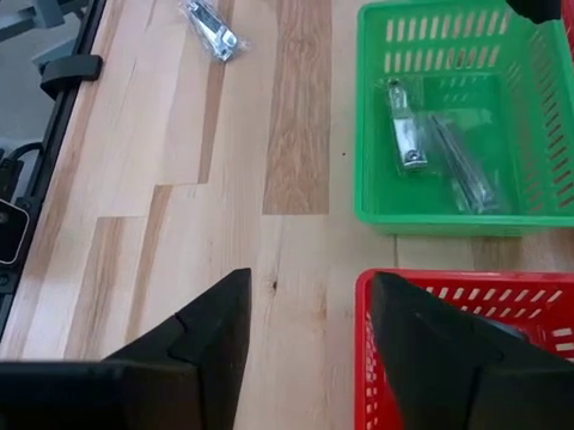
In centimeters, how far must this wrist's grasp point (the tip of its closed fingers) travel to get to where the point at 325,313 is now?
14.0

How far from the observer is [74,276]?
0.281 m

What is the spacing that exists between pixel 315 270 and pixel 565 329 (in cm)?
13.5

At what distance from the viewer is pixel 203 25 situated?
343 mm

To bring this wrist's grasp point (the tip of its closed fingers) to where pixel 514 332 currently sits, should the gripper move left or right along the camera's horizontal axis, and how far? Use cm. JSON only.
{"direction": "right", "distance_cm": 10.1}

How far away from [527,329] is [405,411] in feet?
0.555

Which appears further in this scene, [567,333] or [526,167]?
[526,167]

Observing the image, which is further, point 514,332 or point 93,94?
point 93,94

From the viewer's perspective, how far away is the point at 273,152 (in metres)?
0.293

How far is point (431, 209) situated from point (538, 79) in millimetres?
100

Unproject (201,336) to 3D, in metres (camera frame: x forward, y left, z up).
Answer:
(0.066, 0.015, -0.021)

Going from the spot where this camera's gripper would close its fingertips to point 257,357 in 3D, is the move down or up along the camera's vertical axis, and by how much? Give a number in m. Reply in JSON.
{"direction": "down", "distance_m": 0.069}

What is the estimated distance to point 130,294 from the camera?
0.269m

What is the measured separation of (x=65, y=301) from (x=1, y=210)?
81 mm

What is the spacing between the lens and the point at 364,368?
6.79 inches

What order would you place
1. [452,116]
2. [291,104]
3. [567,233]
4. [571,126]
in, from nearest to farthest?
[571,126] < [567,233] < [452,116] < [291,104]

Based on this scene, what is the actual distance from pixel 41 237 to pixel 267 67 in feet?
0.752

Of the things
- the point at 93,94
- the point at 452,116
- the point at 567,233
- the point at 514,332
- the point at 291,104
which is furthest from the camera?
the point at 93,94

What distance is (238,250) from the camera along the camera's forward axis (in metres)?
0.268

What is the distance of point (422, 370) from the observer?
0.076m

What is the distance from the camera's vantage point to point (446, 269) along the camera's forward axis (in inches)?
9.45

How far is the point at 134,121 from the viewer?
1.077 ft

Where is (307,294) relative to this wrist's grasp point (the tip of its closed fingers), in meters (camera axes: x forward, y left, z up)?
(0.139, -0.007, -0.032)

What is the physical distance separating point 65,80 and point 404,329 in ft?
1.276

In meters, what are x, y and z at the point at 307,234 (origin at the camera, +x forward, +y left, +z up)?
(0.264, -0.014, -0.013)

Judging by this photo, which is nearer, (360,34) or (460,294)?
(460,294)

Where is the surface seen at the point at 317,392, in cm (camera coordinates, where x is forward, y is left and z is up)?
(22.5, -1.8, -10.3)
